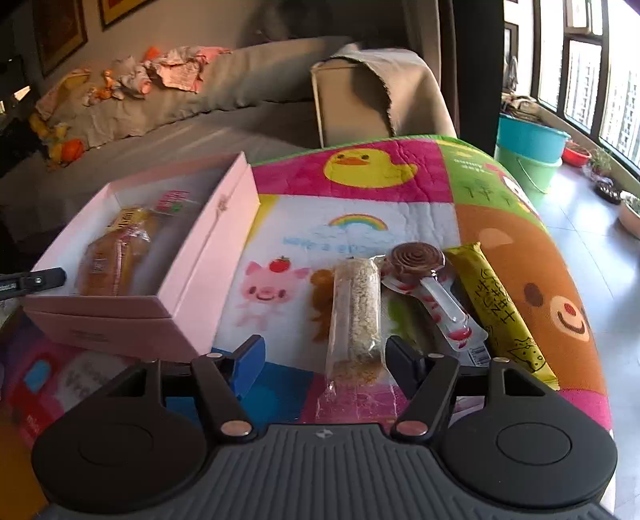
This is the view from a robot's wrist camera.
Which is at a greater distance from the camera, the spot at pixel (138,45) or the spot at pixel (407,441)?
spot at pixel (138,45)
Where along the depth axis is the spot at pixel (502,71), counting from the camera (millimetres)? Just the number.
784
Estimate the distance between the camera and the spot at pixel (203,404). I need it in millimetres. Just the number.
65
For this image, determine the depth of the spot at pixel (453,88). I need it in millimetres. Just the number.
747
